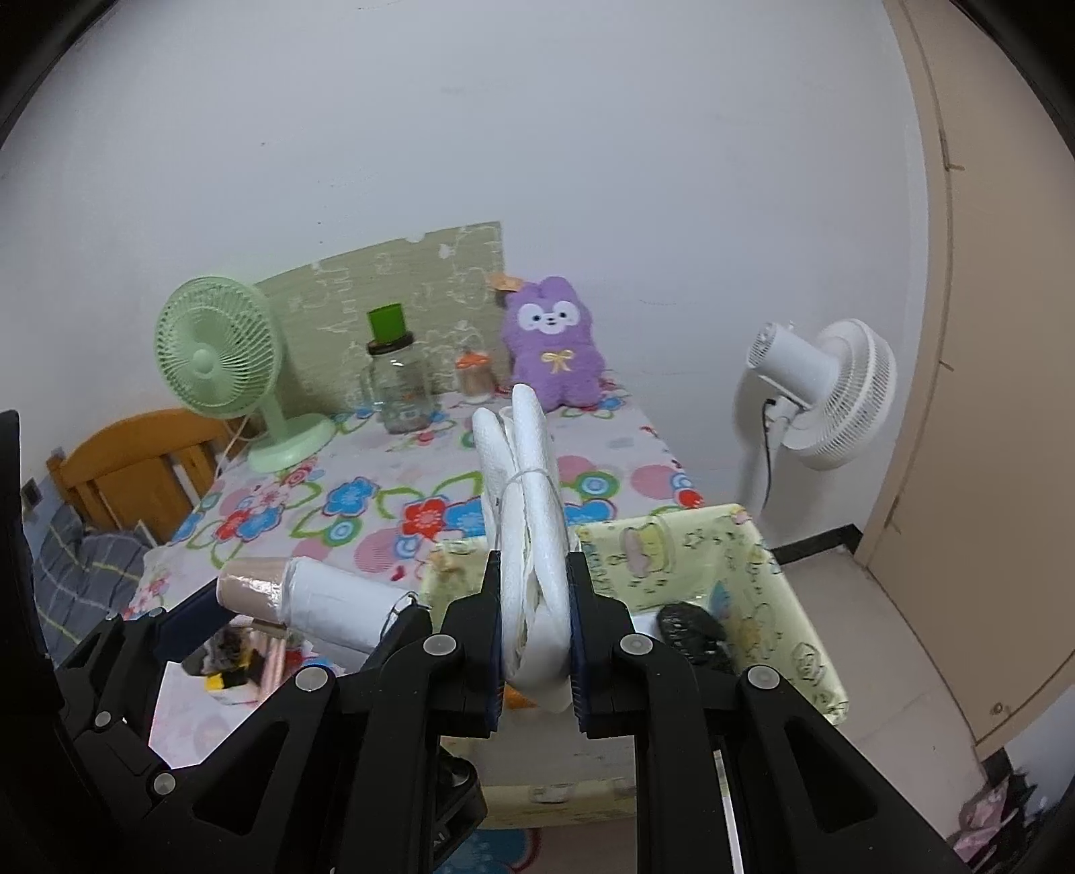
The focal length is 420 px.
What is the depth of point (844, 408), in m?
0.515
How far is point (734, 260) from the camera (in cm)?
63.8
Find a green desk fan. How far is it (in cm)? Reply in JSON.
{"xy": [219, 355], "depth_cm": 41.5}
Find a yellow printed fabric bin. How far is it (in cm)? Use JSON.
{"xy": [772, 572], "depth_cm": 18.8}
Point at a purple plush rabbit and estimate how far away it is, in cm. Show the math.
Pixel: (551, 343)
Opposite edges: (504, 346), (593, 336)
Span in the image = √((593 − 504)² + (346 − 336)²) = 90 px
Actual span ≈ 13.4 cm
Distance = focal length × actual span / span in the image = 420 × 13.4 / 90 = 62.5 cm
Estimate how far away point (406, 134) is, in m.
0.482
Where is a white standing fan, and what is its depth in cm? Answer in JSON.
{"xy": [826, 390], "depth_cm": 56.3}
